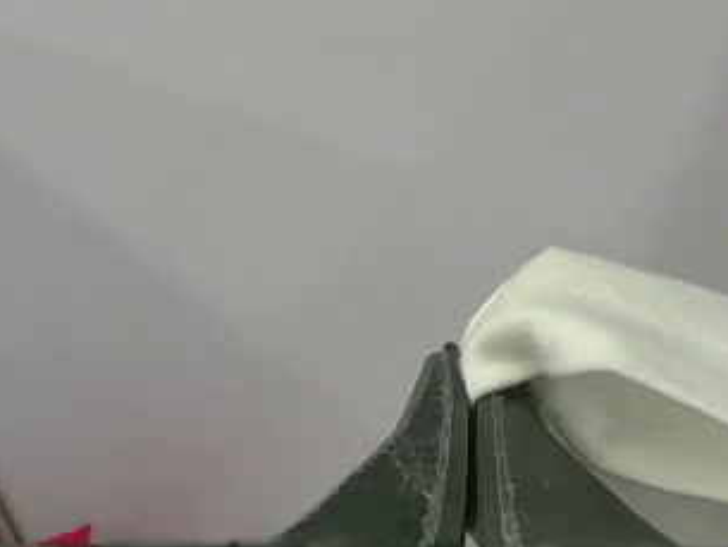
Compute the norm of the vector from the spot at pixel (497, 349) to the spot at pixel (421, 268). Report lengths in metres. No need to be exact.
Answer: Best guess: 0.80 metres.
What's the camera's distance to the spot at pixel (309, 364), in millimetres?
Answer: I'd say 1014 millimetres.
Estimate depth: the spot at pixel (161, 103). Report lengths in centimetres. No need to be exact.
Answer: Around 95 centimetres.
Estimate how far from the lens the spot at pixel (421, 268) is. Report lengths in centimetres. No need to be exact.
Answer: 93 centimetres.
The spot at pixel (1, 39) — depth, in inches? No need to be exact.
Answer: Depth: 39 inches.
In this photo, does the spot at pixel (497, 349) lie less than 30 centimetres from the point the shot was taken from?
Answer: Yes
